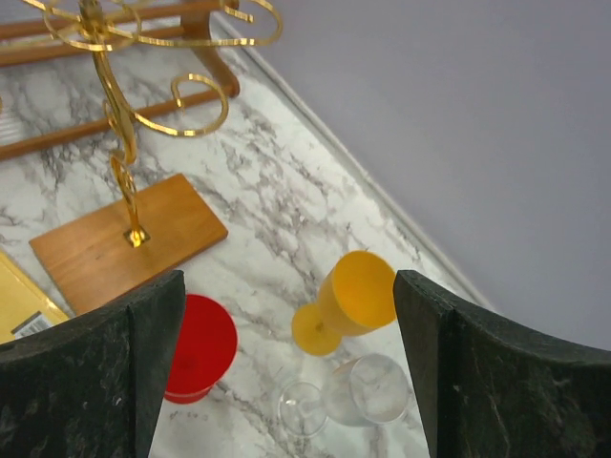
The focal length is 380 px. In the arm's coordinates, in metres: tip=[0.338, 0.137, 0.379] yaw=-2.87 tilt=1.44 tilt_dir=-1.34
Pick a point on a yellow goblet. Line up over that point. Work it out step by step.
Yellow goblet: at (355, 304)
Spot straight below the gripper: (221, 373)
Error right in the picture: about 0.153 m
Error up in the picture: about 0.094 m
Picture right, in the arm's axes = (cos(yaw), sin(yaw)) = (cos(-2.87), sin(-2.87)) = (-0.963, -0.268)
Picture up, in the arm's axes = (-sin(yaw), cos(yaw)) = (0.268, -0.963)
Move = error right * picture right + error up * picture up = 0.153 * (-0.963, -0.268) + 0.094 * (0.268, -0.963) = (-0.122, -0.132) m
Goal = tip + move = (0.338, 0.137) + (-0.122, -0.132) = (0.216, 0.005) m
Distance to move = sqrt((-0.122)^2 + (-0.132)^2) = 0.180 m
Lined up before the move (within 0.02 m)? 0.180 >= 0.02, so no
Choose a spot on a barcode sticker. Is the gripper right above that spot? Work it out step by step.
Barcode sticker: at (36, 323)
Spot straight below the gripper: (221, 373)
Error right in the picture: about -0.193 m
Error up in the picture: about 0.069 m
Picture right, in the arm's axes = (cos(yaw), sin(yaw)) = (cos(-2.87), sin(-2.87)) = (-0.963, -0.268)
Picture up, in the arm's axes = (-sin(yaw), cos(yaw)) = (0.268, -0.963)
Move = error right * picture right + error up * picture up = -0.193 * (-0.963, -0.268) + 0.069 * (0.268, -0.963) = (0.204, -0.015) m
Goal = tip + move = (0.338, 0.137) + (0.204, -0.015) = (0.542, 0.122) m
Distance to move = sqrt(0.204^2 + (-0.015)^2) = 0.205 m
Lined up (within 0.02 m)? 0.205 >= 0.02, so no
